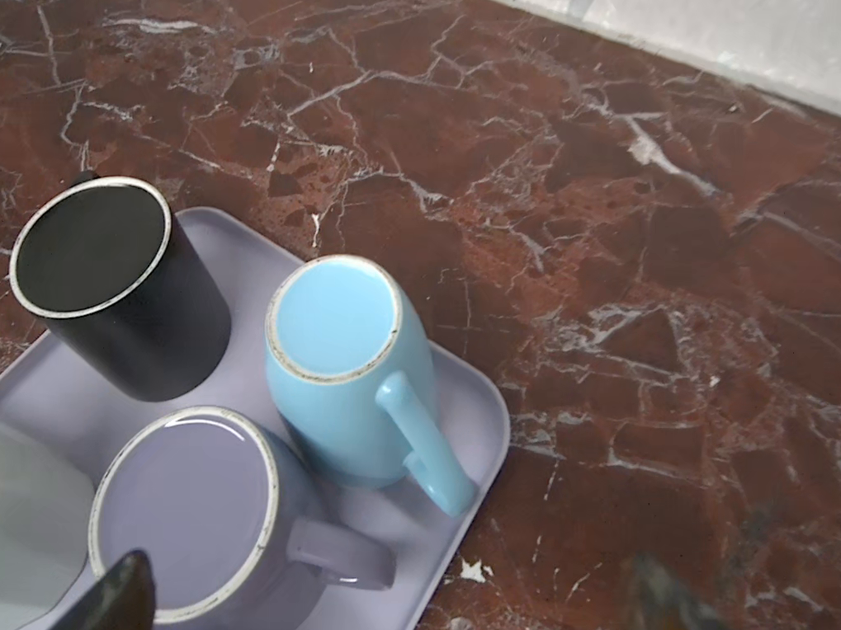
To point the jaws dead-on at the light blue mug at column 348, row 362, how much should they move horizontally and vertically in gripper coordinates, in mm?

The gripper should go 15 millimetres left and 45 millimetres down.

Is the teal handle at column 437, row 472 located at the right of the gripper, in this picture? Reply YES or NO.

YES

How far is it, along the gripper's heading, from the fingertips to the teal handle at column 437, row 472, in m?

Approximately 0.115 metres.

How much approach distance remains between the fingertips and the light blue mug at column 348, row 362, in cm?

11.7 centimetres ahead.

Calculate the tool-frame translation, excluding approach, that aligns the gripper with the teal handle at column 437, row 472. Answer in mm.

The sideways and vertical offset from the gripper's axis to the teal handle at column 437, row 472 is 22 millimetres right and 98 millimetres down.

